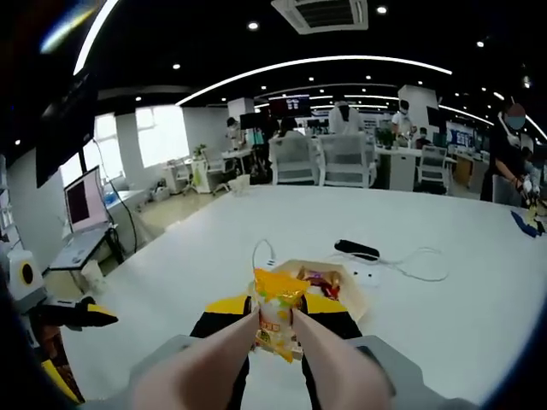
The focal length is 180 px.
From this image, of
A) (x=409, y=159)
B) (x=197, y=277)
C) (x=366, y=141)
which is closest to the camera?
(x=197, y=277)

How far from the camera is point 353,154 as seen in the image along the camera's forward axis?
151.7cm

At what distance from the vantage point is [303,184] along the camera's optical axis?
6.412 feet

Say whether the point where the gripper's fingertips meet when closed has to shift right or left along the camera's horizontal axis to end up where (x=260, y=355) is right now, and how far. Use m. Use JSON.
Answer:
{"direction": "left", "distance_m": 0.036}

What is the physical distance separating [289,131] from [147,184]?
13.423 feet

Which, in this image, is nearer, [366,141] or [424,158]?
[366,141]

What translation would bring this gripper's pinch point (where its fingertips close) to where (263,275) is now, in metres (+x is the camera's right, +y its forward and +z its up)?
(-0.021, 0.007, 0.005)

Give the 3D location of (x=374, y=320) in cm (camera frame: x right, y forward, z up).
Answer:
(16.8, 23.3, -18.7)

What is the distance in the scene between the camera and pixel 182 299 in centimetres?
32.4

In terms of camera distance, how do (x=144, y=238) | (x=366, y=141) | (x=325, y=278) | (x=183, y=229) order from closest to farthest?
(x=325, y=278), (x=183, y=229), (x=366, y=141), (x=144, y=238)

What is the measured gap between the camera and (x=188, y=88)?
334.2 centimetres

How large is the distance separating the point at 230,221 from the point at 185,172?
4040 mm

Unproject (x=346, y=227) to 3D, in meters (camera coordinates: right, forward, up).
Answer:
(0.213, 0.521, -0.050)

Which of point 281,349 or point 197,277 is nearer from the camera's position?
point 281,349

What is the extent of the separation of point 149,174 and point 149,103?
6.818 feet

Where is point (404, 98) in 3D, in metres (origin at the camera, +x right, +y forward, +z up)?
(3.687, 3.445, 3.249)

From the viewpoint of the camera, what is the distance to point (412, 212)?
21.22 inches

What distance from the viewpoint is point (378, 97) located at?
4.512 m

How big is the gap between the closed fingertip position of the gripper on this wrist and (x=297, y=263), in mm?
248

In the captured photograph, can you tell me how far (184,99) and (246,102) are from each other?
2.243 metres

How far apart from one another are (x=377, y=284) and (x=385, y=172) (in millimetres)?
2573

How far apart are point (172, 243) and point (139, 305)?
28.4 cm

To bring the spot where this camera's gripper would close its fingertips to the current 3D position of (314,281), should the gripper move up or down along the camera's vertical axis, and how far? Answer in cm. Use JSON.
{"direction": "down", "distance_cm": 8.1}

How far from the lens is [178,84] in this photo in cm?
297.5

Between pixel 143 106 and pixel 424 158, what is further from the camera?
pixel 143 106

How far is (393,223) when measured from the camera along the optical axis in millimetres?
497

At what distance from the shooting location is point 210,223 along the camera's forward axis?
0.661 metres
